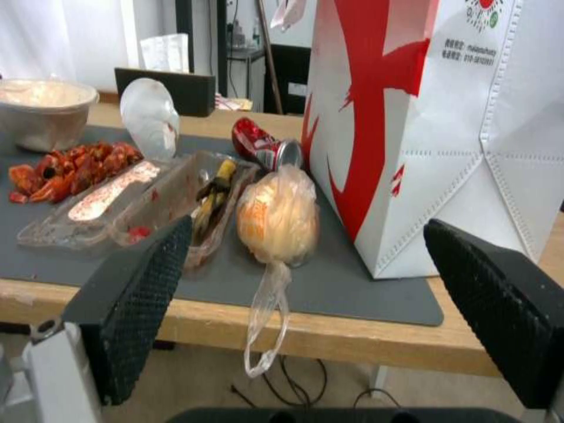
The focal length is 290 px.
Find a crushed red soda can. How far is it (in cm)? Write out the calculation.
Position in the image: (265, 147)
Endpoints: (231, 132), (303, 165)
Size in pixels = √((303 - 231)² + (165 - 132)²) = 79 px
Real size ≈ 12.6 cm
Depth = focal length × real size / size in pixels = 290 × 12.6 / 79 = 46.3 cm
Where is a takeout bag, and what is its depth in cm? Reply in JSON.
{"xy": [435, 118], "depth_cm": 22.3}
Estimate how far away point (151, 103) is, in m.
0.511
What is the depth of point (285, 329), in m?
0.218
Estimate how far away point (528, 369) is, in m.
0.073
